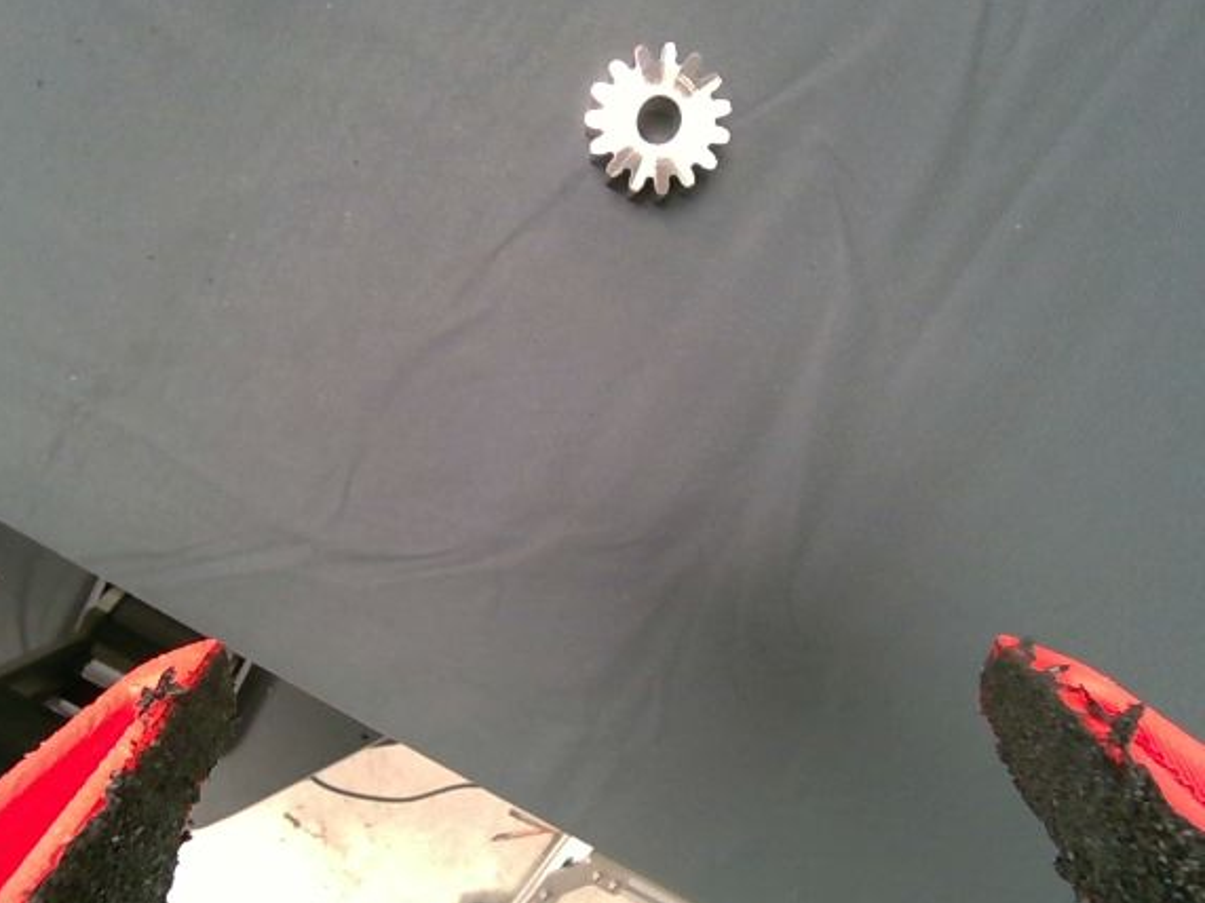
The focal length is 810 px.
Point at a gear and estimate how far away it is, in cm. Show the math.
Position in the image: (653, 117)
Edge pixels: (608, 159), (713, 74)
Apparent size = sqrt((713 - 608)^2 + (159 - 74)^2) = 135 px
Actual size: about 4.7 cm
Depth = focal length * actual size / apparent size = 810 * 4.7 / 135 = 28.2 cm
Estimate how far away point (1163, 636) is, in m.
0.354
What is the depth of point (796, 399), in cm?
33.7
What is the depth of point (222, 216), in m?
0.326
